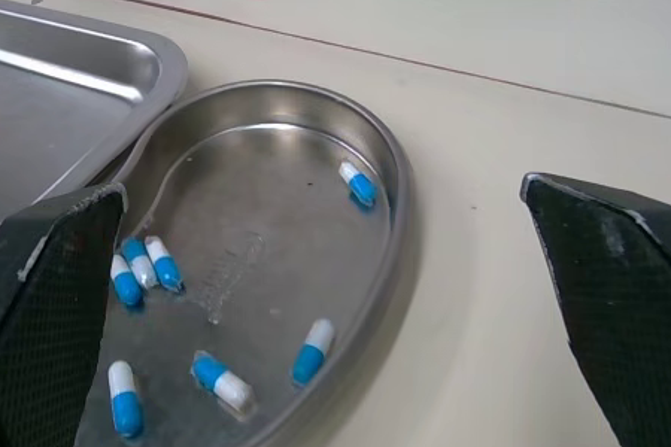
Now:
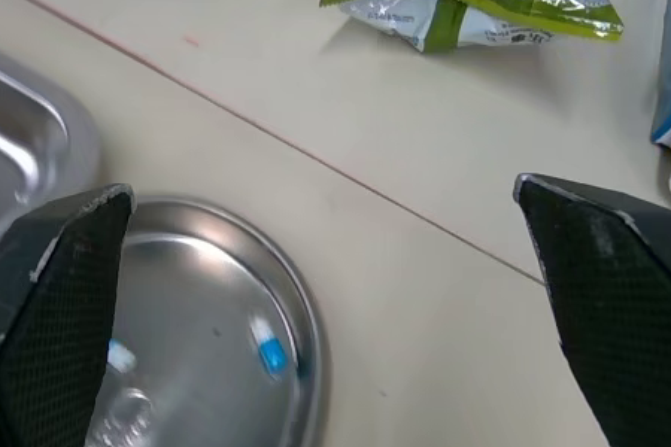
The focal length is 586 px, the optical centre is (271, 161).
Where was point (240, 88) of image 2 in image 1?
[304, 19]
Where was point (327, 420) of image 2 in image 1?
[420, 228]
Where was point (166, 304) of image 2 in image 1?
[262, 171]
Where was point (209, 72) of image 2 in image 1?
[275, 14]
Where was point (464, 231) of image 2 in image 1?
[534, 81]
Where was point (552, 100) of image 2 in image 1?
out of view
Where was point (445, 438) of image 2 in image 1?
hidden
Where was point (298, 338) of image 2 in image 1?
[381, 168]
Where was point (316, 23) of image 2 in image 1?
out of view
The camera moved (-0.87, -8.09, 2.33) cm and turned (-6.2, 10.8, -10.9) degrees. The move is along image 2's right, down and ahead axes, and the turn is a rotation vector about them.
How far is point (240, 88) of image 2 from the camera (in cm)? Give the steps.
Match in image 1: (304, 19)
Lens distortion: small
With the camera's turn undone = (304, 19) rotated by (6.2, -10.8, 10.9) degrees = (226, -52)
Parallax in y = -52 - 88 = -140 px
Pixels from centre = -52 - 161 = -213 px
Depth = (focal length * move down - pixels from centre * move ahead) / parallax = (586 * (-8.09) - (-213) * 2.33) / (-140) = (-4740.74 - (-496.29)) / (-140) = -4244.45 / (-140) = 30.3 cm
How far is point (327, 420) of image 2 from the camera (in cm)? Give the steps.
Match in image 1: (420, 228)
Lens distortion: small
With the camera's turn undone = (420, 228) rotated by (6.2, -10.8, 10.9) degrees = (298, 179)
Parallax in y = 179 - 420 = -241 px
Pixels from centre = 179 - 161 = 18 px
Depth = (focal length * move down - pixels from centre * move ahead) / parallax = (586 * (-8.09) - 18 * 2.33) / (-241) = (-4740.74 - 41.94) / (-241) = -4782.68 / (-241) = 19.8 cm
